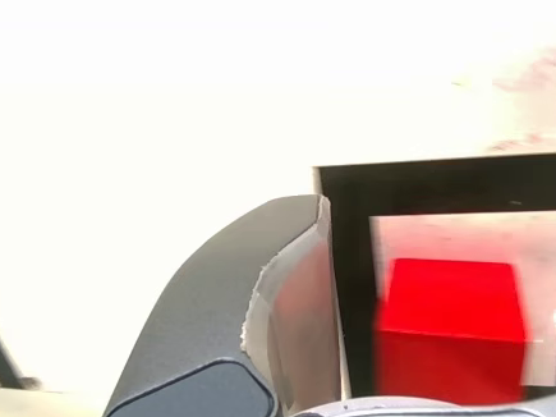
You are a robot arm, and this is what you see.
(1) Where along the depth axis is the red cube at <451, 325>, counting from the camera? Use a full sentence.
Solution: Measured from the camera, the red cube at <451, 325> is 13.3 cm away.
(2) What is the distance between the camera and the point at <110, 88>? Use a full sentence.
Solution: In camera coordinates, the point at <110, 88> has a depth of 17.5 cm.
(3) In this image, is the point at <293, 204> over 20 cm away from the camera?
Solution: no
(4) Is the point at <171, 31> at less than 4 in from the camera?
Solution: no
